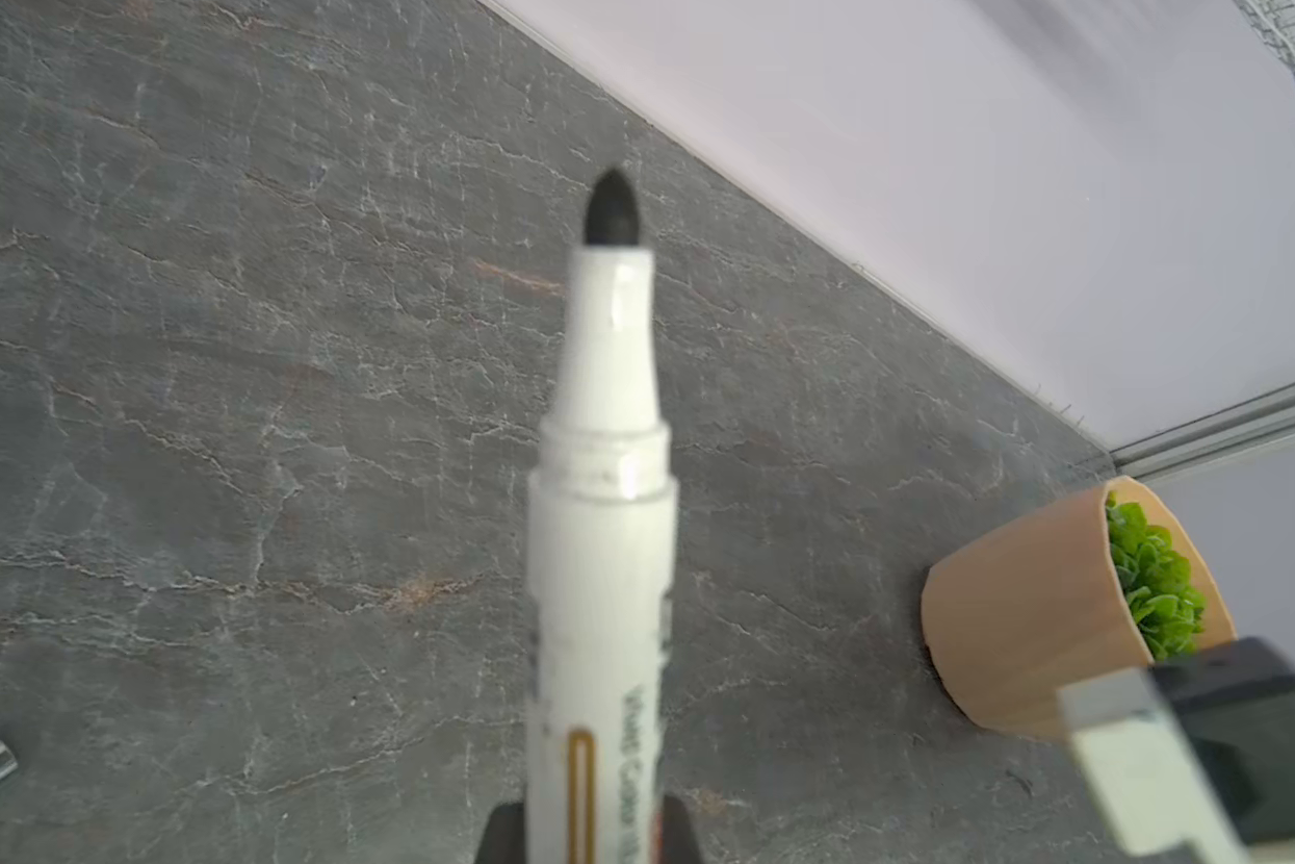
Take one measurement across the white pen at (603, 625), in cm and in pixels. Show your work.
True size ~ 1.2 cm
Opposite edges: (536, 625), (668, 626)
Apparent size = sqrt((668 - 536)**2 + (626 - 625)**2) = 132 px
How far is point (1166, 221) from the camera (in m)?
0.554
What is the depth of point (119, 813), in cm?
21.6
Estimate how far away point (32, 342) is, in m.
0.250
